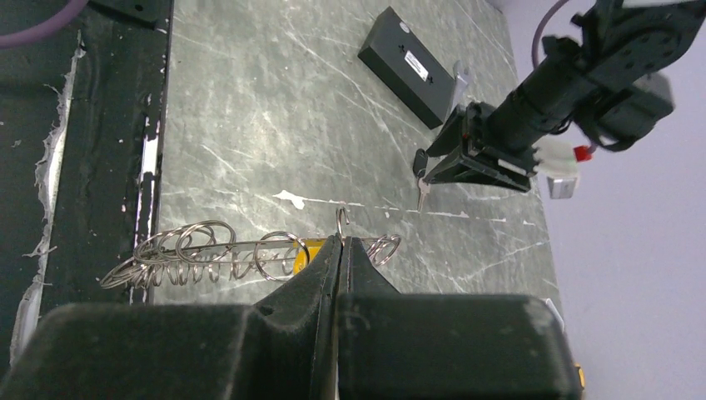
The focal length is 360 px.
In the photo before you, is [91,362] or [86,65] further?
[86,65]

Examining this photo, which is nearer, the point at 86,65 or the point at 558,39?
the point at 86,65

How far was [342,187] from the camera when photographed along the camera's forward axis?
416 mm

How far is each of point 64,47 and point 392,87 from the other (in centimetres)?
36.3

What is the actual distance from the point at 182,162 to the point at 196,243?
71 mm

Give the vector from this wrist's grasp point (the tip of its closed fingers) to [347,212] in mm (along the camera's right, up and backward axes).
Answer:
(-8, 3, -263)

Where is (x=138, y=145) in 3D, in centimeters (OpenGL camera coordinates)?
(-17.9, 4.3, -29.1)

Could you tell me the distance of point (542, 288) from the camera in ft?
2.167

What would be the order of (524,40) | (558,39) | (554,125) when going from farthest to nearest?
(524,40) → (554,125) → (558,39)

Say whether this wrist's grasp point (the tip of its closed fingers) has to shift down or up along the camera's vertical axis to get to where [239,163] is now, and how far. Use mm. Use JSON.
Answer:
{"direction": "up", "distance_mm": 52}

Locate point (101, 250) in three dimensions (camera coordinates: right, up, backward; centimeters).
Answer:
(-18.7, -3.7, -25.8)

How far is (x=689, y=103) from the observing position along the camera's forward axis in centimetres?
58.8

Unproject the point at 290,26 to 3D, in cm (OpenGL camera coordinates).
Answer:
(-8.1, 20.2, -42.2)

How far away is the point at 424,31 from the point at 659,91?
37.5 centimetres

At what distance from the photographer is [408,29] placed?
531mm

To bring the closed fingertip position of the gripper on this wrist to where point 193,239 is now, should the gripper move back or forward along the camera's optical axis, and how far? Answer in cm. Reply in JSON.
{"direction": "forward", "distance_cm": 15.2}

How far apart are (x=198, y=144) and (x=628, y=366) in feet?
2.462

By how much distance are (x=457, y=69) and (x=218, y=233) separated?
511 mm

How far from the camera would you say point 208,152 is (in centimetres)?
32.7

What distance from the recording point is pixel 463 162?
1.302ft

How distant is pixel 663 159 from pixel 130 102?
0.770 meters

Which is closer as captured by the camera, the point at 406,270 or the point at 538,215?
the point at 406,270

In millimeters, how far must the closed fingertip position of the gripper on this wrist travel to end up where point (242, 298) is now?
205

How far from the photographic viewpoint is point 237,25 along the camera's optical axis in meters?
0.377

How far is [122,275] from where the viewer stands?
258mm

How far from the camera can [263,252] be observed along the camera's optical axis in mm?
337

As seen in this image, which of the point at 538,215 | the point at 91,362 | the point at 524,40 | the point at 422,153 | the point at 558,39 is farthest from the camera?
the point at 524,40
